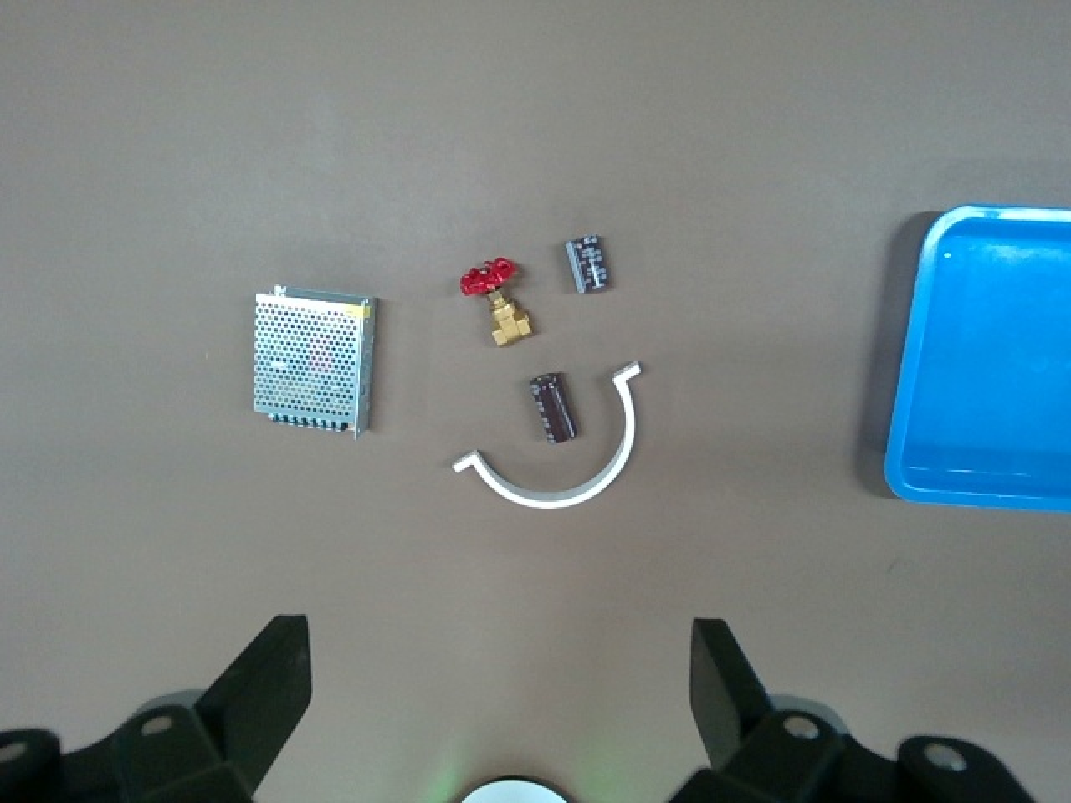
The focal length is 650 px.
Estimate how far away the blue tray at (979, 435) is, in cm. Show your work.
Real size ≈ 26.5 cm
Opposite edges: (978, 206), (978, 506)
Apparent size = 506 − 206 = 300 px
Depth = focal length × real size / apparent size = 650 × 26.5 / 300 = 57.4 cm
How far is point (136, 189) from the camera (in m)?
0.599
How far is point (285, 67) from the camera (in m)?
0.570
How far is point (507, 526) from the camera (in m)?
0.652
